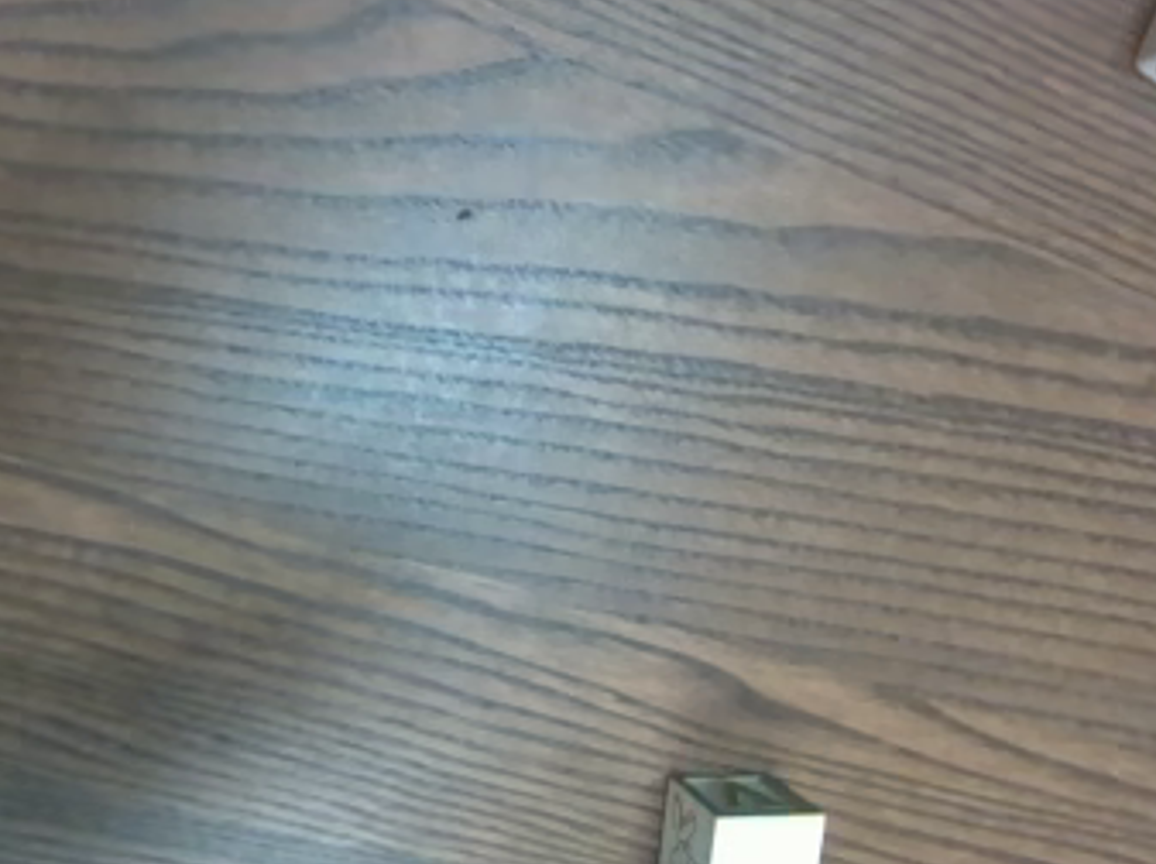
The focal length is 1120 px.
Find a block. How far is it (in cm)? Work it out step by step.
Location: (746, 831)
Edge pixels: (660, 855), (821, 855)
Span in pixels = 821 - 660 = 161 px
Actual span: about 4.0 cm
Depth = focal length * actual span / span in pixels = 1120 * 4.0 / 161 = 27.8 cm
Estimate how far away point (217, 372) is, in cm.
24.7
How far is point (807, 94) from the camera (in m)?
0.27
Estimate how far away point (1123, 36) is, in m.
0.28
